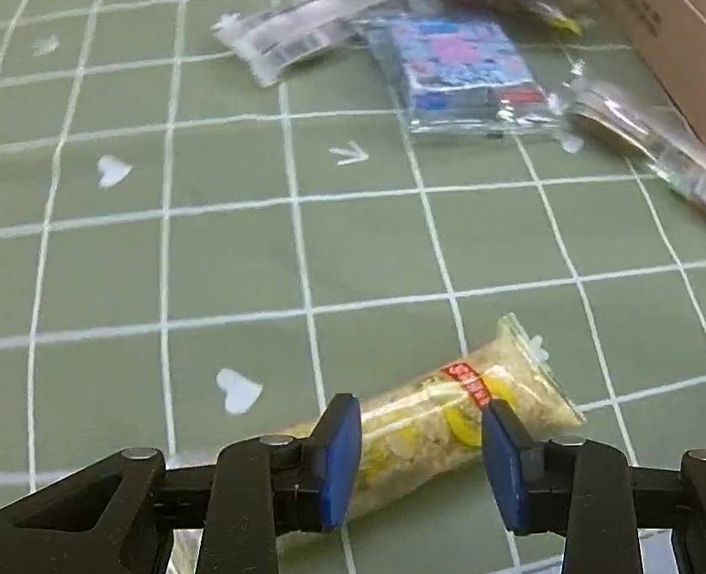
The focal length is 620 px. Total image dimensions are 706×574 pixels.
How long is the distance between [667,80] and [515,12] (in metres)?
0.093

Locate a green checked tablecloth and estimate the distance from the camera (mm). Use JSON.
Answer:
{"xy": [82, 212], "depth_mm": 235}

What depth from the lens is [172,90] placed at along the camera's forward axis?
0.888 feet

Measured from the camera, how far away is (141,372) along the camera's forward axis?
20.4 cm

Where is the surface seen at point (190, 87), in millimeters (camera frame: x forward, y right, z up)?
(272, -76, 90)

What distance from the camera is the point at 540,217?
0.244 metres

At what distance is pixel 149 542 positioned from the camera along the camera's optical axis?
80mm

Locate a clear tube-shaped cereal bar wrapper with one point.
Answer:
(458, 422)

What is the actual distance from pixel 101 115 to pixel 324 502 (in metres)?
0.226

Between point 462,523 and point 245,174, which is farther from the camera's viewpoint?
point 245,174

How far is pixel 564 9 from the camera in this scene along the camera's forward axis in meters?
0.306

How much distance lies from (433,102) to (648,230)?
0.349 feet

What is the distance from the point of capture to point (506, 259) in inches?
9.18

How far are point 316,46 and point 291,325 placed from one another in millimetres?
145

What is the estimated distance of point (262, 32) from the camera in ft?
0.941

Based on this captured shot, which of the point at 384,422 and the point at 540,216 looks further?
the point at 540,216

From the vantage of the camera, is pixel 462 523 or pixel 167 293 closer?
pixel 462 523

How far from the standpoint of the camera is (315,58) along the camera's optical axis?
287 mm

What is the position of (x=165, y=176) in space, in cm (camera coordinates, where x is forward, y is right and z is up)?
(24.5, -7.7, 4.4)
